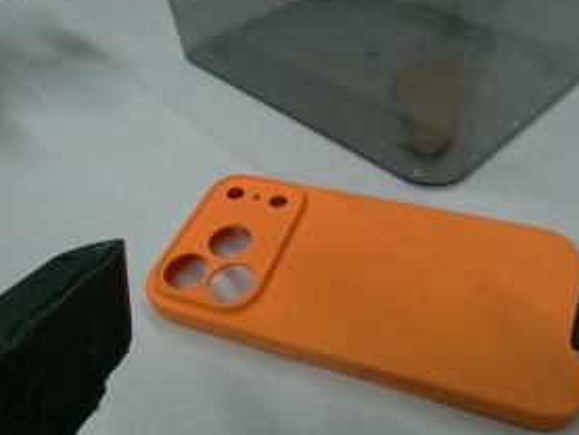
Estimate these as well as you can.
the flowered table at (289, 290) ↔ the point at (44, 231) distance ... Not in this picture
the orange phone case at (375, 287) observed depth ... 15.7cm
